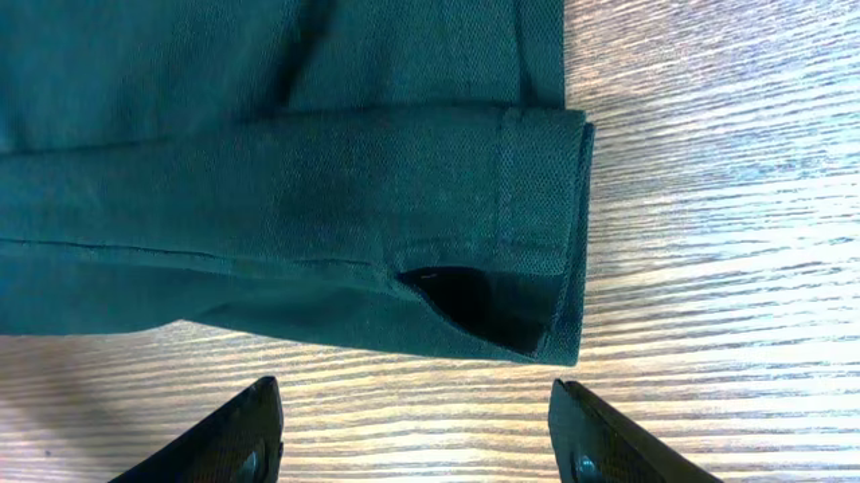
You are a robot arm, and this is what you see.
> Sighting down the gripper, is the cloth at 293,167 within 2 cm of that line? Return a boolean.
False
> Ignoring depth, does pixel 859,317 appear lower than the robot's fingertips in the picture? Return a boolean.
False
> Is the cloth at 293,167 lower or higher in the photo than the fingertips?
Higher
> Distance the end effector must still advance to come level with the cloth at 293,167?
6.0 cm
